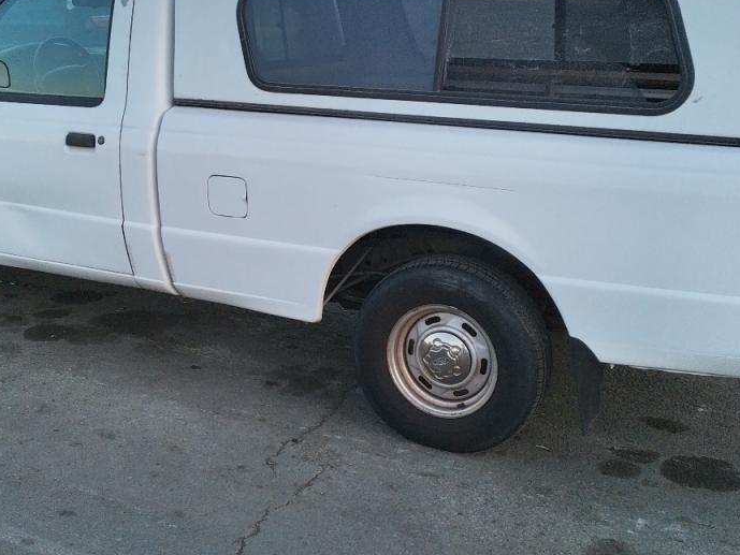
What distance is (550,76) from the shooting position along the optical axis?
377cm

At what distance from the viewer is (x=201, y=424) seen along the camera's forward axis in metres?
4.46

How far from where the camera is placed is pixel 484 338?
13.3 feet

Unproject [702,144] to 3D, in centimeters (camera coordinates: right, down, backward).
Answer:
(114, -46, -351)

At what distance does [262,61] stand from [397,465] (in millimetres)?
1795

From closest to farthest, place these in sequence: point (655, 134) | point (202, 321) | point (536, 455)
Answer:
point (655, 134)
point (536, 455)
point (202, 321)

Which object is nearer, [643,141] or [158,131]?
[643,141]

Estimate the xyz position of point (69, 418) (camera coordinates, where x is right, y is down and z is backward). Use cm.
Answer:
(-136, 63, -446)

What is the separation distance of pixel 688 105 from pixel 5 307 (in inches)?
161

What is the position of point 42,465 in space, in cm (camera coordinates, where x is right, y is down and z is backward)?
(-134, 77, -404)

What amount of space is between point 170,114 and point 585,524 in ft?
7.95

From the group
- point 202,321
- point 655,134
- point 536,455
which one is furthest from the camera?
point 202,321

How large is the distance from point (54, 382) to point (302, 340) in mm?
1360

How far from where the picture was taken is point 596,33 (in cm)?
369

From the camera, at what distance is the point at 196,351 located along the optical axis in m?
5.28

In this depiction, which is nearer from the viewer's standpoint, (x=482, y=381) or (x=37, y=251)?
(x=482, y=381)

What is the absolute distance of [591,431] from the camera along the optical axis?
4484mm

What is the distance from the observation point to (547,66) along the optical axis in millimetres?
3773

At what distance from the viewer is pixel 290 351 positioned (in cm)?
533

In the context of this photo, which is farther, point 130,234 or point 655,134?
point 130,234

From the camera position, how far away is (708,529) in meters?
3.73

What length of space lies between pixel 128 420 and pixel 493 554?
1.80 m

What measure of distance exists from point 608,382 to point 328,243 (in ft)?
5.59
